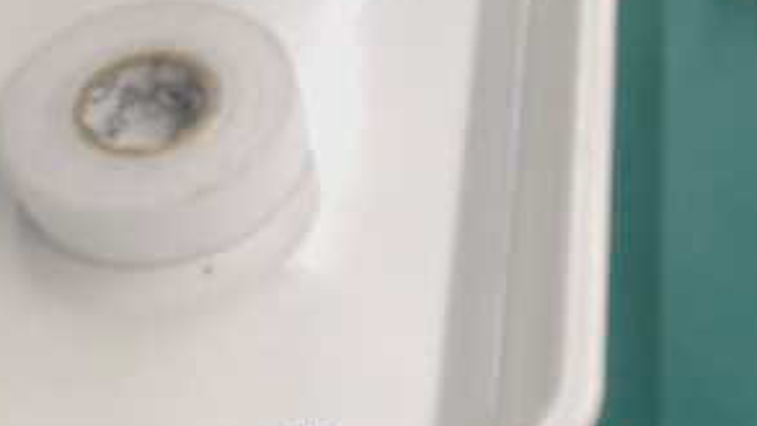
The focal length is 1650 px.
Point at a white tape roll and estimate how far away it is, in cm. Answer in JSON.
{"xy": [153, 132], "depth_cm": 43.2}
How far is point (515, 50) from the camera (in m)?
0.456
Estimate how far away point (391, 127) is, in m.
0.441
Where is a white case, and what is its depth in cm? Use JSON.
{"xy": [556, 187], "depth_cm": 38.8}
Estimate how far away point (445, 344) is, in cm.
40.0
